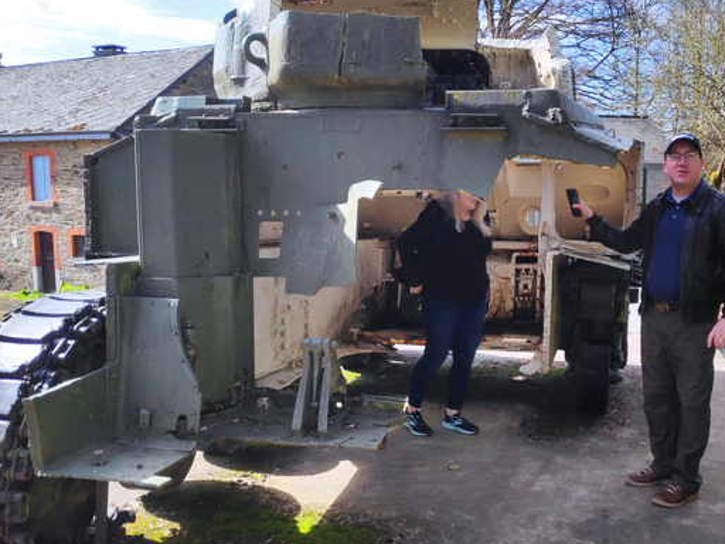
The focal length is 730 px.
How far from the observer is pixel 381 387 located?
270 inches

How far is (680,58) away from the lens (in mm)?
18695

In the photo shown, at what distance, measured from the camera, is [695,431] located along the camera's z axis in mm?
4036

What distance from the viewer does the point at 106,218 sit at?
433 cm

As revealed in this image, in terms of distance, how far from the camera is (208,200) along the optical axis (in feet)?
12.4

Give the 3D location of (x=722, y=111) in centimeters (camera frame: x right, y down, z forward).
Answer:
(960, -429, 1865)

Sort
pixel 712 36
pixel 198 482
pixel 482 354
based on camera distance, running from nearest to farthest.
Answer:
pixel 198 482 → pixel 482 354 → pixel 712 36

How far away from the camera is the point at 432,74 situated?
616cm

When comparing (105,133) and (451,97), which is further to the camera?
(105,133)

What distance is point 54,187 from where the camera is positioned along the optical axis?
2004 cm

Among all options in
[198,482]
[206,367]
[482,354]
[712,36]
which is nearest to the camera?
[206,367]

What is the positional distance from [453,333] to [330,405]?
4.80ft

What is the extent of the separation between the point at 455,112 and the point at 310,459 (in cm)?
264

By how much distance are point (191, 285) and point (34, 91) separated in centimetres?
2203

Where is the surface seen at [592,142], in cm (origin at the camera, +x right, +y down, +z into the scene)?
(126, -71, 389)

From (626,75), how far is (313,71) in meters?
19.0

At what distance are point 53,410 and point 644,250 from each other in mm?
3199

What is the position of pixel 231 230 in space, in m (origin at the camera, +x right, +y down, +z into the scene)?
(-0.69, -0.22, 3.95)

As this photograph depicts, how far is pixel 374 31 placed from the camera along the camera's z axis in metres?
3.90

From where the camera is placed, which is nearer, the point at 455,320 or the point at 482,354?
the point at 455,320

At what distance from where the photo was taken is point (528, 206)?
268 inches

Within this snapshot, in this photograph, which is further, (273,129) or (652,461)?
(652,461)

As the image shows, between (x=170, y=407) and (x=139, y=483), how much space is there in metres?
0.54
